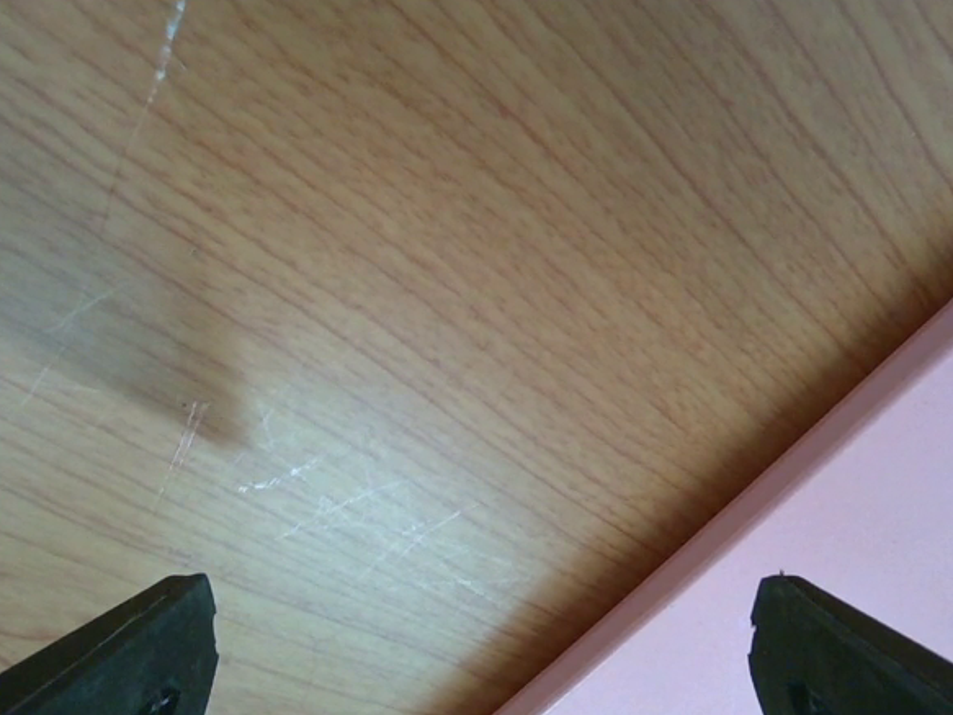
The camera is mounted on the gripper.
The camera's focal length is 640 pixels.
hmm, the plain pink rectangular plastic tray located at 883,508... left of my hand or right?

right

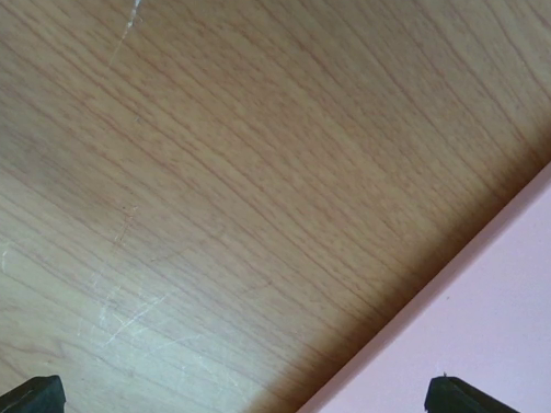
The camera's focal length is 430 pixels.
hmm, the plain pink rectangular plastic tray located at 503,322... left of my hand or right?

right

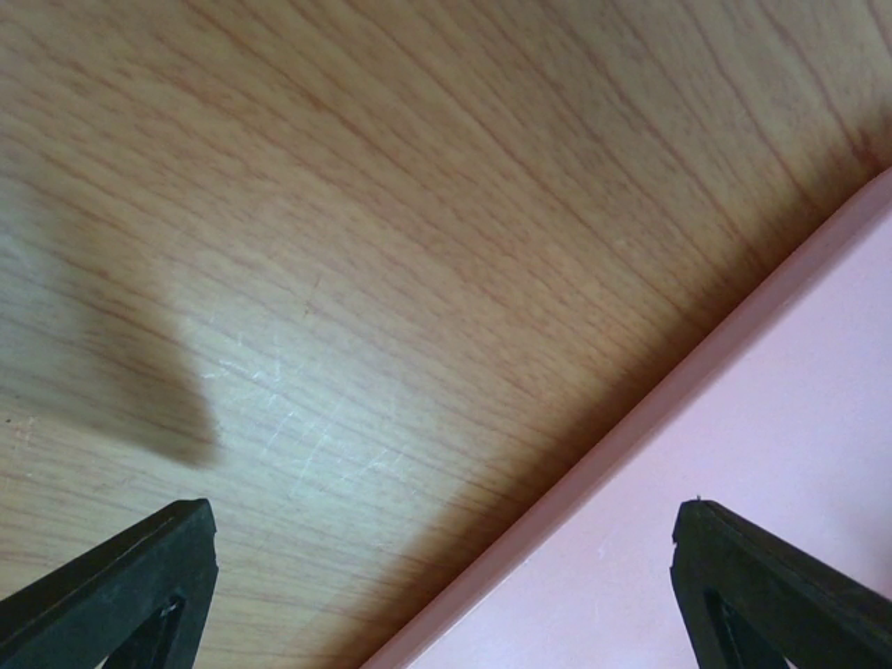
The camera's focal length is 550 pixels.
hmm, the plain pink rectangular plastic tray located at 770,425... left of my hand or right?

right

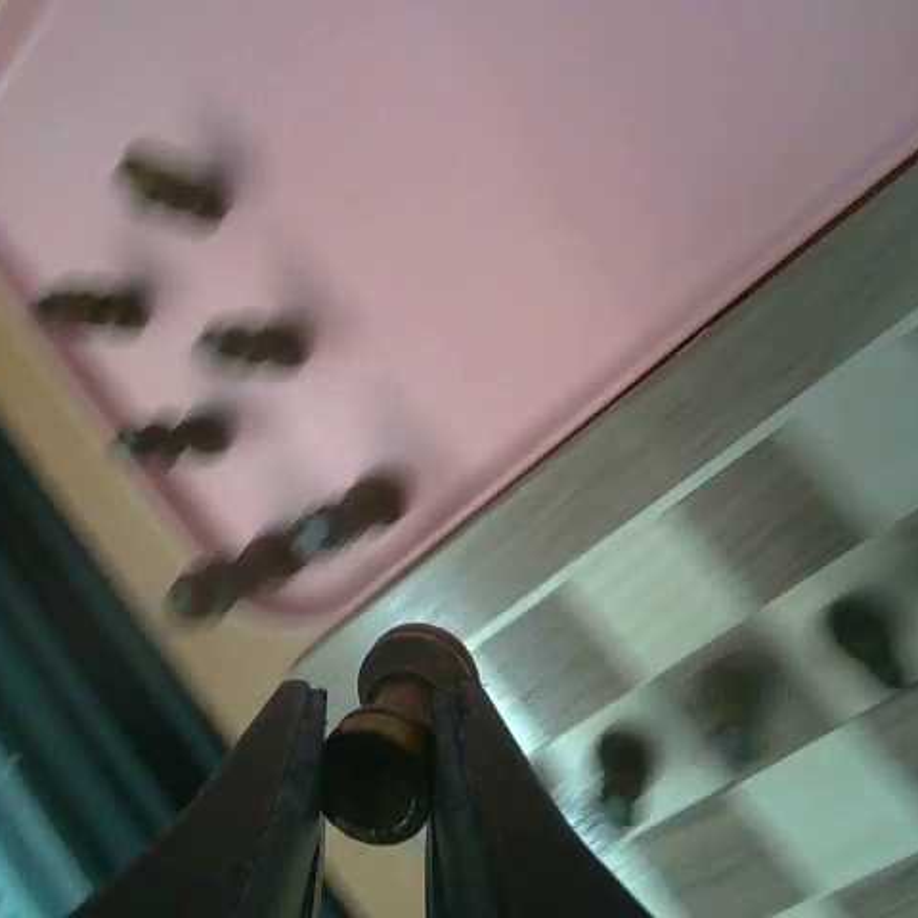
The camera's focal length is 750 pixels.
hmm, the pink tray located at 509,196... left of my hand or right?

right

